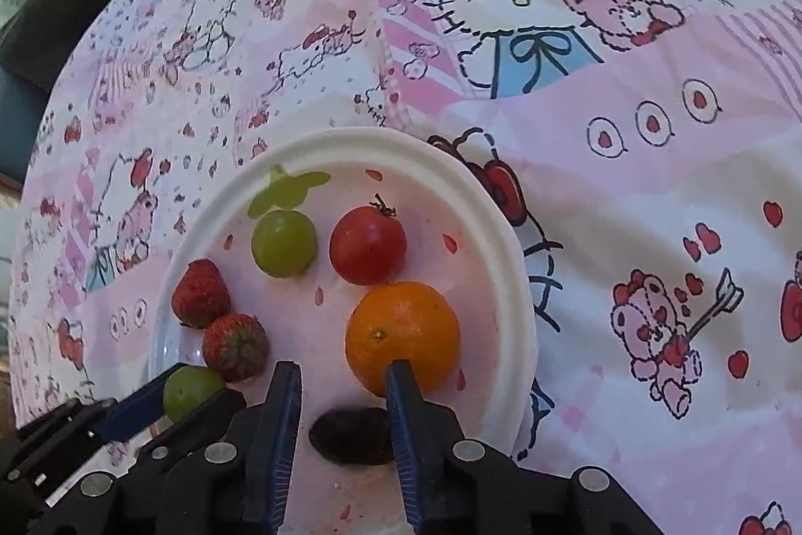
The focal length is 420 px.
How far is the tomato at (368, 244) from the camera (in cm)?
18.1
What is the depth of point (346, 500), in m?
0.159
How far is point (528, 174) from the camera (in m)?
0.136
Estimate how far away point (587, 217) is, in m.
0.125
